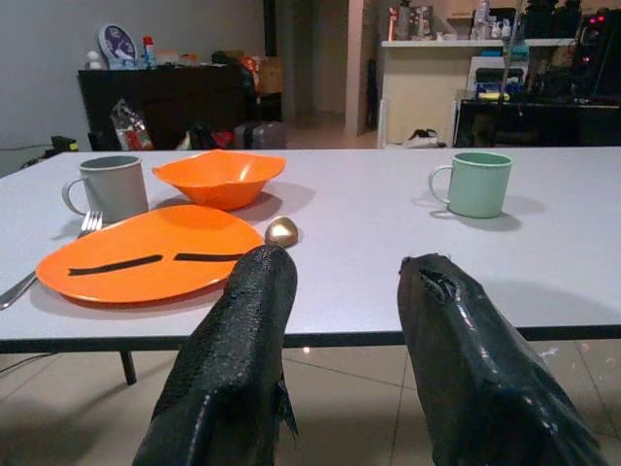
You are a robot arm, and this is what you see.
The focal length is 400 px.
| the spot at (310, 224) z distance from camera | 53 centimeters |
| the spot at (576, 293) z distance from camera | 38 centimeters |
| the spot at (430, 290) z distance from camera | 8 centimeters |
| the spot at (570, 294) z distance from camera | 38 centimeters |
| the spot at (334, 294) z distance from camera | 37 centimeters |
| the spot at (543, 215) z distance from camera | 55 centimeters |
